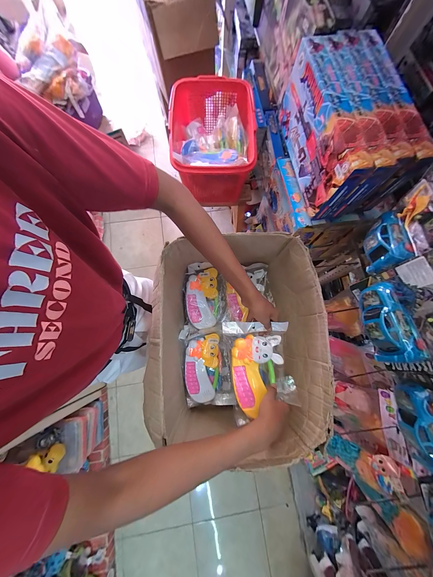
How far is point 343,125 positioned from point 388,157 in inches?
4.66

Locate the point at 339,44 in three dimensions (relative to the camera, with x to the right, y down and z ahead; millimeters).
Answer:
(308, -612, 495)

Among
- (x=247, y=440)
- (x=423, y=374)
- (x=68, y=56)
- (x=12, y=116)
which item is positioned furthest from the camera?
(x=68, y=56)

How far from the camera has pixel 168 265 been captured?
48.6cm

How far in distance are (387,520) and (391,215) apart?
0.98 meters

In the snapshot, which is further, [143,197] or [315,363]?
[315,363]

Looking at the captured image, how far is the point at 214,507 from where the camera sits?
113.9 centimetres

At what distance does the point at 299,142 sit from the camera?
58.6 centimetres

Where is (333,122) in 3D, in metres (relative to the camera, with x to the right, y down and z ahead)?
(0.265, -0.375, 0.446)

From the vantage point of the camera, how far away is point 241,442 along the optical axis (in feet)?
1.06

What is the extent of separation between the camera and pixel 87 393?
1.06m

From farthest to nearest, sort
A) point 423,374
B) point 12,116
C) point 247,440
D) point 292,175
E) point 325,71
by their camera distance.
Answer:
point 292,175
point 325,71
point 423,374
point 247,440
point 12,116

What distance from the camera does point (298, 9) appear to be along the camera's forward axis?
53.7 cm

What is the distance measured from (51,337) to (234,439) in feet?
1.01

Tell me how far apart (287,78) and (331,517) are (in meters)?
1.86

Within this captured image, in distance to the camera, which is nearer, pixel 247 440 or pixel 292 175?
pixel 247 440

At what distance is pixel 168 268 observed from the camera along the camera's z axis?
0.50 metres

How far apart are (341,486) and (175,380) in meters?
1.14

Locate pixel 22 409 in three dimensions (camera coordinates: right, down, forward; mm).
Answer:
(-206, 128, 209)

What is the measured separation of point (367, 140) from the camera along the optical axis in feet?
1.39

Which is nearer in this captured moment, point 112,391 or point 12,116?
point 12,116

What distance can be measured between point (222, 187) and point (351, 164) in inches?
18.17

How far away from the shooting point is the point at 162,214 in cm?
149.1
